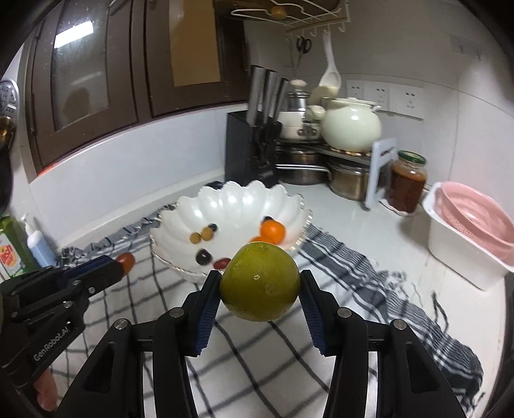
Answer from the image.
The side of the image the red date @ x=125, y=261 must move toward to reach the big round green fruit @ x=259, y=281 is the right.
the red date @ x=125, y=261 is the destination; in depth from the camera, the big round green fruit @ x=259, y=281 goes farther
